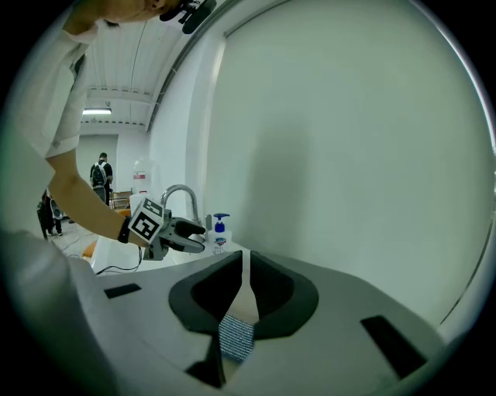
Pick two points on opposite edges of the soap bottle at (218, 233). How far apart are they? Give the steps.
Real size ≈ 7.2 cm
Edge pixels: (208, 233), (231, 233)
Apparent size = 231 - 208 = 23 px
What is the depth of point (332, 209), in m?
0.31
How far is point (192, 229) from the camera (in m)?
0.34
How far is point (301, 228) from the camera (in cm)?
37.9
